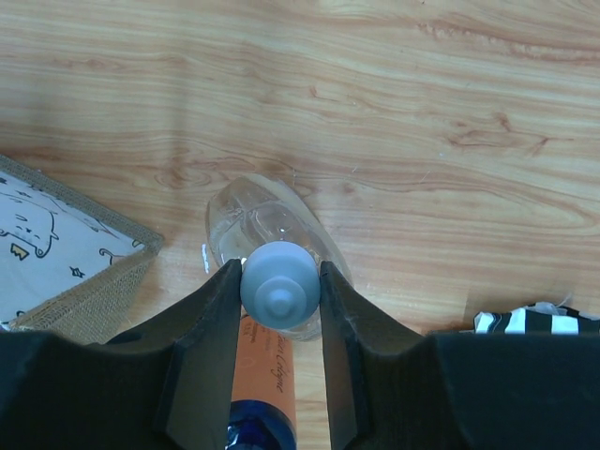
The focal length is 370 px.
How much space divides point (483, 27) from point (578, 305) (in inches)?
10.27

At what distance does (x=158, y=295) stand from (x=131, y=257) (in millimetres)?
58

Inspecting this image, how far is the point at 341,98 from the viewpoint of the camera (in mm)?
295

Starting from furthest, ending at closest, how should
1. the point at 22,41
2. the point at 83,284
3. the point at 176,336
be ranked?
1. the point at 22,41
2. the point at 83,284
3. the point at 176,336

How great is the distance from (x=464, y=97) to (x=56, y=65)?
32.8cm

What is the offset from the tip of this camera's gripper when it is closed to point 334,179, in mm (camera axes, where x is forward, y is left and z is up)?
(157, -37, 56)

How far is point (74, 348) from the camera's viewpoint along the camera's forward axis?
4.1 cm

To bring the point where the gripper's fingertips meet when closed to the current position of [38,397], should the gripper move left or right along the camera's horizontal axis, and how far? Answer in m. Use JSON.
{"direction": "left", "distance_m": 0.019}

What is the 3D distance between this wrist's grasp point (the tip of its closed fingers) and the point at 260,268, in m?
0.023

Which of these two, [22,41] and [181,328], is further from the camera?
[22,41]

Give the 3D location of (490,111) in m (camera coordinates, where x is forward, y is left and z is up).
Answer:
(0.300, -0.161, 0.093)

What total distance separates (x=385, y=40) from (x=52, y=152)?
28.4cm

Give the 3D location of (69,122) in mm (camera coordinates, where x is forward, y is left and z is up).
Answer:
(292, 184, 81)

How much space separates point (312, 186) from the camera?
0.307 metres

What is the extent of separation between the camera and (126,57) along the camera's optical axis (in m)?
0.285

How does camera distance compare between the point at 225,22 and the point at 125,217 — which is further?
the point at 125,217

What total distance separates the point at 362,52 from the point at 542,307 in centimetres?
26.8

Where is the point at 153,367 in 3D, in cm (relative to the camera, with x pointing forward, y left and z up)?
(5.5, 2.2, -2.2)

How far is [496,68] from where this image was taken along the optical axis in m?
0.294

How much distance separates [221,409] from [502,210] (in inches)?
11.73

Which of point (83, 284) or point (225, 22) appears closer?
point (83, 284)

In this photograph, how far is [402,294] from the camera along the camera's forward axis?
0.326m

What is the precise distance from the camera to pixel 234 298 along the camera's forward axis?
4.85 inches

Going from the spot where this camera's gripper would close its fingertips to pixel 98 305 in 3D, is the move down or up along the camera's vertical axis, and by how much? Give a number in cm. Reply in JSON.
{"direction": "down", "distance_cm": 4.2}

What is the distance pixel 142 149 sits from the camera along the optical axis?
0.975ft

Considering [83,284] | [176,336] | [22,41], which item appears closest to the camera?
[176,336]

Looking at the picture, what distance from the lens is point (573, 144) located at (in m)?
0.307
